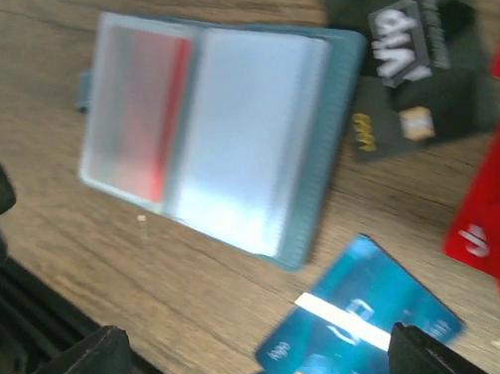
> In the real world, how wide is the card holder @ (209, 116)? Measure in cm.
Approximately 9.8 centimetres.
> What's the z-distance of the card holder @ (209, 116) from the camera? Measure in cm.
Approximately 18.6 centimetres.
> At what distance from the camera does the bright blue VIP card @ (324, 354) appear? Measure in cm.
Approximately 17.5 centimetres.
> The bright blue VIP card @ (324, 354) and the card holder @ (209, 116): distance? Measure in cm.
Approximately 12.3 centimetres.
